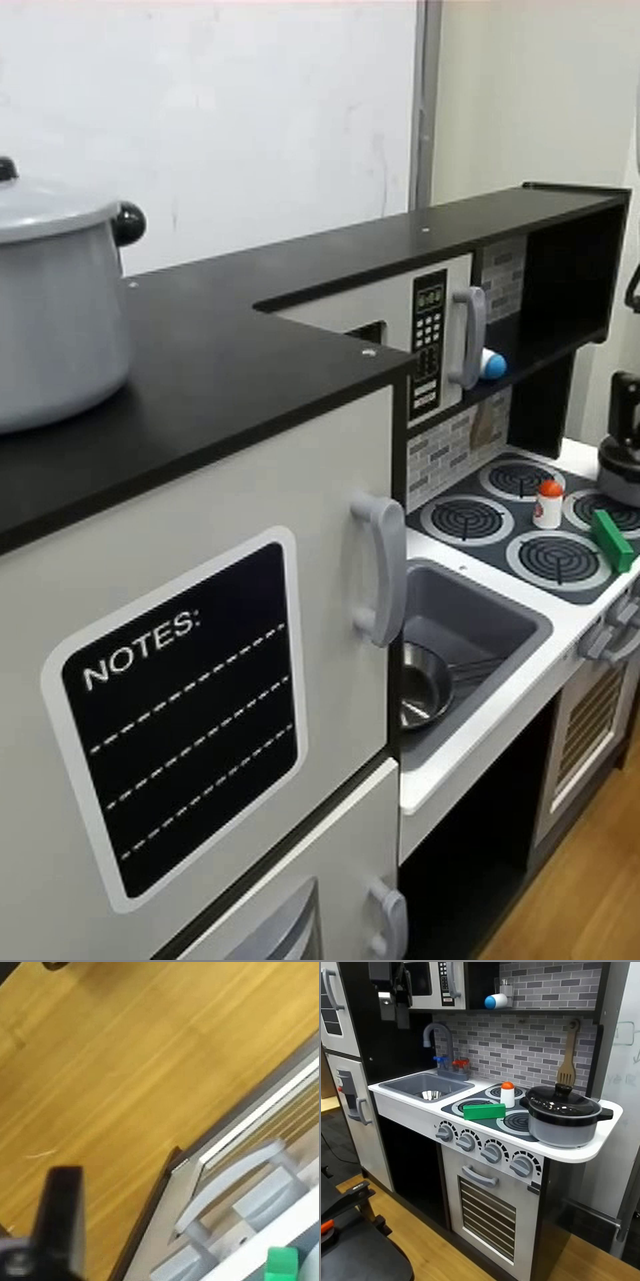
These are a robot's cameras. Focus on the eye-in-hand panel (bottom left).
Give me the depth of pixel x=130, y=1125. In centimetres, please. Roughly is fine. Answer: Roughly 92 cm.
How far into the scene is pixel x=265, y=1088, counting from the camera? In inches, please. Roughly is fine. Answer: It's 33 in away.
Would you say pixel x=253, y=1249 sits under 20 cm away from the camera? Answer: No.
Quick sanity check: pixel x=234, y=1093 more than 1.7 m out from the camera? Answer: No.
